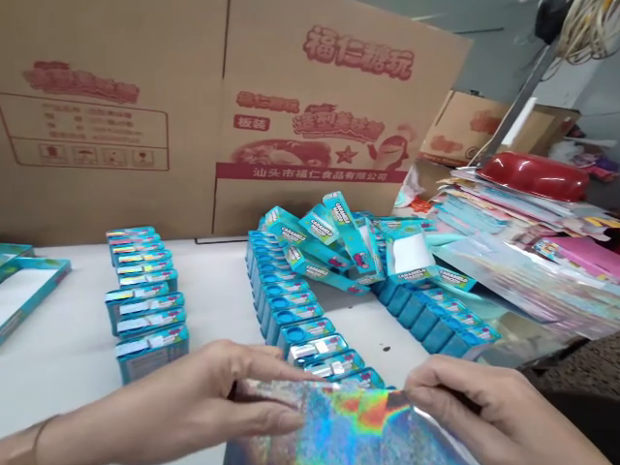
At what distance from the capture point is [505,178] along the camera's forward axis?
0.78 meters

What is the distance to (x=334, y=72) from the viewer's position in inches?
22.75

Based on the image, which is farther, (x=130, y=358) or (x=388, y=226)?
(x=388, y=226)

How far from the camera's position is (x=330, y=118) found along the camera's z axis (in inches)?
25.95

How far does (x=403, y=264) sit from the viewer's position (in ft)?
2.20

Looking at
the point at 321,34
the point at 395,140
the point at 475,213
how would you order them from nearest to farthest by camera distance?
the point at 321,34, the point at 395,140, the point at 475,213

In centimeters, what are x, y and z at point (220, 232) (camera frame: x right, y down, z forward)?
(-23.4, -0.2, 81.1)

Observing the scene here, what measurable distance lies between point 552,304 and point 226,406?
2.131 feet

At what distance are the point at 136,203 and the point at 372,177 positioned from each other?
2.029ft

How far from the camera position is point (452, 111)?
3.190 ft

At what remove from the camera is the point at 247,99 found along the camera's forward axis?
571 millimetres

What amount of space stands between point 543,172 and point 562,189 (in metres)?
0.07

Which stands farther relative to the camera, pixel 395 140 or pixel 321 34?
pixel 395 140

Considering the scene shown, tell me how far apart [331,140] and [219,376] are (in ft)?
2.17

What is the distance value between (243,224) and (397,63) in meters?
0.63

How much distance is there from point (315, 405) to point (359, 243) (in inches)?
15.68

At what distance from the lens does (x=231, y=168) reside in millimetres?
686

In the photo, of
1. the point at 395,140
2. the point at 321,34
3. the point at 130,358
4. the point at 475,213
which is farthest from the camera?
the point at 475,213

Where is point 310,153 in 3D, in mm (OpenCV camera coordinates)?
(1, -257, 716)

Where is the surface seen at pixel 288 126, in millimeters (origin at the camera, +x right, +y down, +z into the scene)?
(-49, -312, 643)

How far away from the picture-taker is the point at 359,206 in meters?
0.95

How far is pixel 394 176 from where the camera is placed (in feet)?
2.87
